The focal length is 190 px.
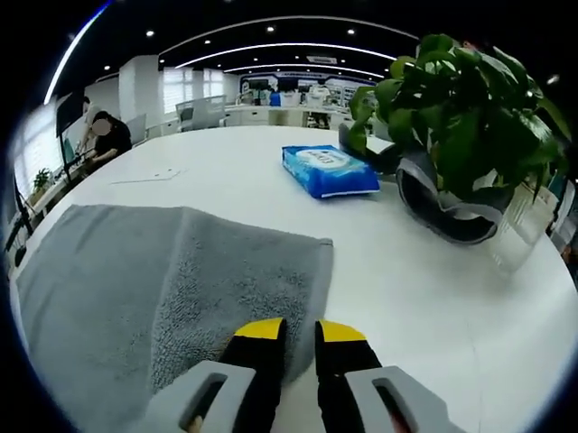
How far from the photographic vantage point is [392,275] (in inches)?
6.23

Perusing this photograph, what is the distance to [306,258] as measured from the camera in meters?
0.164

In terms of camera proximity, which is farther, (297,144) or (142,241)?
(297,144)

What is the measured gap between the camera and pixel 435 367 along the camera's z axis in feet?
0.285

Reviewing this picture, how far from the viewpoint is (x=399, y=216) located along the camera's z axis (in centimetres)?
23.5

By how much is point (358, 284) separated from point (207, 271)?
4.95 inches

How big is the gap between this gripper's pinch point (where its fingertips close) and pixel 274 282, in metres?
0.037

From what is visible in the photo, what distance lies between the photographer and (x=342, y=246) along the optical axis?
185mm

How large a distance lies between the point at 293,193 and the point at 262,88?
5.801 meters

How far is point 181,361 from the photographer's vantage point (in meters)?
0.083

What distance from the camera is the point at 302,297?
13.5 cm

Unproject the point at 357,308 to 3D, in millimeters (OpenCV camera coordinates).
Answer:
(45, 58, 133)

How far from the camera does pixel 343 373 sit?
0.190 ft

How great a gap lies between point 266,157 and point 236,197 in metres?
0.181

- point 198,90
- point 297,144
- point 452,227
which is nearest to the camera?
point 452,227

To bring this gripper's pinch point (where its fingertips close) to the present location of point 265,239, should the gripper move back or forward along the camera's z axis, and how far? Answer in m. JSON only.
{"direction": "forward", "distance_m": 0.049}

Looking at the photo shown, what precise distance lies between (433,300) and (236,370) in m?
0.166

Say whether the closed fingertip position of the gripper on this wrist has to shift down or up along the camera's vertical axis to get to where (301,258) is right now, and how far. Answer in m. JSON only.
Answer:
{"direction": "up", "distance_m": 0.033}

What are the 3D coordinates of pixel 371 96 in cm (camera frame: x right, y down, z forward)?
(12.4, -23.3, 24.6)

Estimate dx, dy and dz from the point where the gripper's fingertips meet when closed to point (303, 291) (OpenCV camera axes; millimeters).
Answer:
(-7, -11, 10)

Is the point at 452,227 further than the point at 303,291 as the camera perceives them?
Yes

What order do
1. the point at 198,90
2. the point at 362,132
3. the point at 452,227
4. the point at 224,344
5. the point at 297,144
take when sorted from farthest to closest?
the point at 198,90
the point at 297,144
the point at 362,132
the point at 452,227
the point at 224,344

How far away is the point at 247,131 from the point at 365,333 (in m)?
0.767

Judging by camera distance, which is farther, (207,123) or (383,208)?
(207,123)

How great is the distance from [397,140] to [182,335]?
0.975 feet

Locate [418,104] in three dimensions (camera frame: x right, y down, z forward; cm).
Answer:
(14.7, -15.8, 16.0)

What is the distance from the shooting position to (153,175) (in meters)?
0.325
